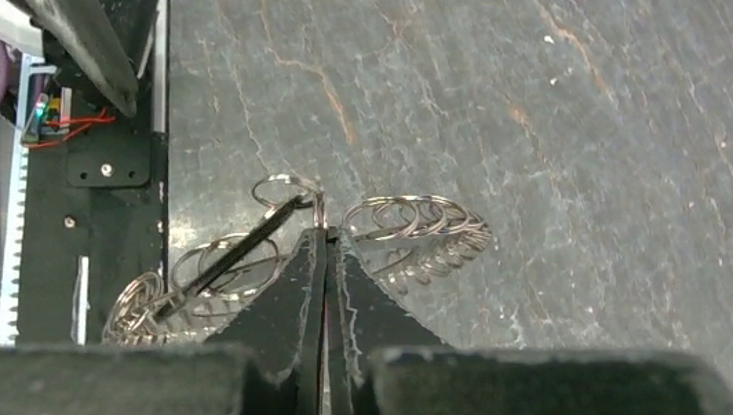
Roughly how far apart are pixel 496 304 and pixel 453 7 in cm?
29.7

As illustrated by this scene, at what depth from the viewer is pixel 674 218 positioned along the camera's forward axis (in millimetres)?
588

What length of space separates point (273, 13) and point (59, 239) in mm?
284

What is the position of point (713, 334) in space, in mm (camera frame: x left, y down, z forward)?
(-315, 115, 566)

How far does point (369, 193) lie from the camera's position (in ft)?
1.776

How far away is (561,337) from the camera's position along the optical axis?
0.541 meters

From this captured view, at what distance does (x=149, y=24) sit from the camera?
428 millimetres

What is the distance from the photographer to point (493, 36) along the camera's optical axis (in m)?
0.603

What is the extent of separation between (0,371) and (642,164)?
2.087 feet

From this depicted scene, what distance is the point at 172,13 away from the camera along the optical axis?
21.61 inches

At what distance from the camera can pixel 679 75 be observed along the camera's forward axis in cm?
63.0

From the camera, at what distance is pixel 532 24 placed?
2.015ft

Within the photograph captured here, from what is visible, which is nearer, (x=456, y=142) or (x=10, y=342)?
(x=10, y=342)

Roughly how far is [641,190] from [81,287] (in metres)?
0.516

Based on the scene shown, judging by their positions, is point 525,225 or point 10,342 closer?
point 10,342

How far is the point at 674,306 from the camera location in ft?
1.859

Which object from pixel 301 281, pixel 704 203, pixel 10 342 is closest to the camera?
pixel 301 281

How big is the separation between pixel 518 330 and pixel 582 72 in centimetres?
27.0

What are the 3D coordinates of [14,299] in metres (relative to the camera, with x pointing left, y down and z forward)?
(0.283, 0.074, 0.465)

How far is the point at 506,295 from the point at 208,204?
0.274 meters

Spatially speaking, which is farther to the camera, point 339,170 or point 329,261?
point 339,170

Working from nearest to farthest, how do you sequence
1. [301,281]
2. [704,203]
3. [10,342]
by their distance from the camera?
1. [301,281]
2. [10,342]
3. [704,203]

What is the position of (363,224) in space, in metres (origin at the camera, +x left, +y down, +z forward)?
(0.004, 0.014, 0.534)
